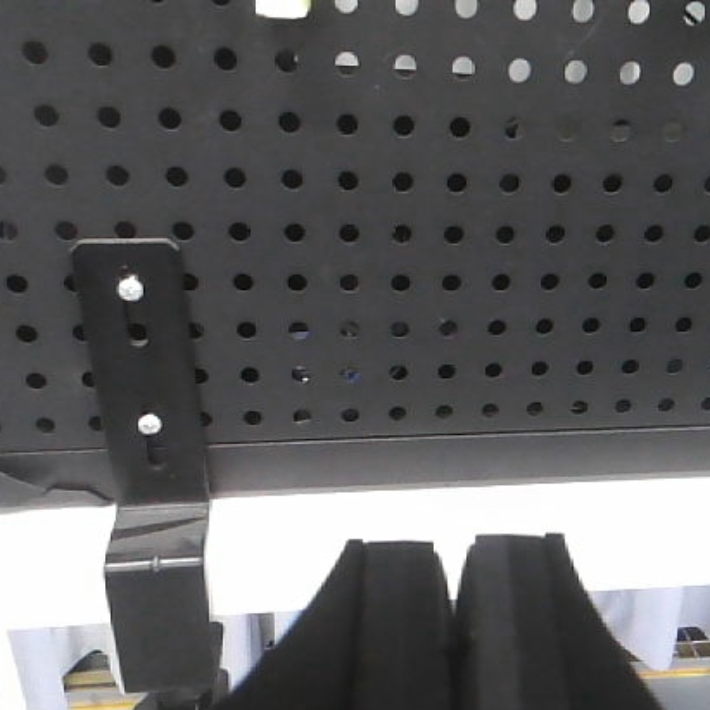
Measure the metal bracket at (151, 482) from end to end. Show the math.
Physical size ~ 15.0 cm
Endpoints: (127, 240), (173, 692)
Apparent size = sqrt((173 - 127)**2 + (692 - 240)**2) = 454 px
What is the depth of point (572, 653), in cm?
8.7
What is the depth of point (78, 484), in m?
0.282
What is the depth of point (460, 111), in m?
0.246
